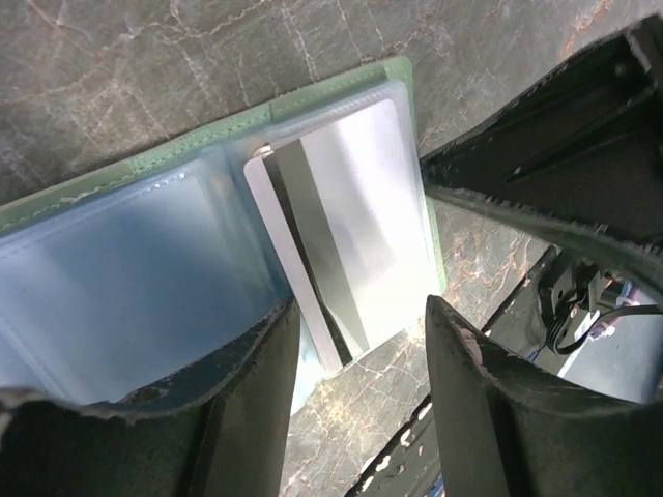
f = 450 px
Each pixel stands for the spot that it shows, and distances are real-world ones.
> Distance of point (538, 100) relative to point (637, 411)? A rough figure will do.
0.13 m
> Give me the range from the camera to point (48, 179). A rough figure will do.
0.11 m
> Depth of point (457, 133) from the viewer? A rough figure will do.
0.19 m
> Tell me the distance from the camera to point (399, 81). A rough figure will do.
0.16 m
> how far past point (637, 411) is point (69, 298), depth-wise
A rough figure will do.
0.08 m
